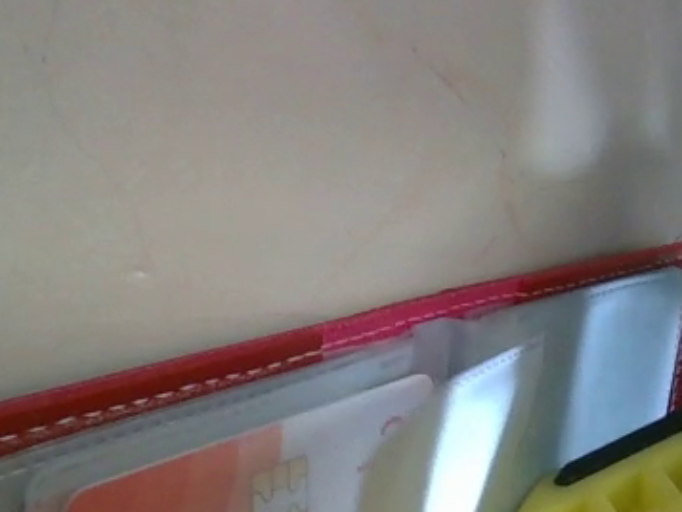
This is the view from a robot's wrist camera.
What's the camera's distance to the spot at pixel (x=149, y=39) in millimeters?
82 mm
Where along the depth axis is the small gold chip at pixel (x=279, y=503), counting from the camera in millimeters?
99 mm
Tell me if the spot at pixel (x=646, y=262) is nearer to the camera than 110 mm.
no
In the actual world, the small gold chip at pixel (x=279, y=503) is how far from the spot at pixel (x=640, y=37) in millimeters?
102 mm
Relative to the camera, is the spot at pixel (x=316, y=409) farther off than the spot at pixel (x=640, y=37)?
no
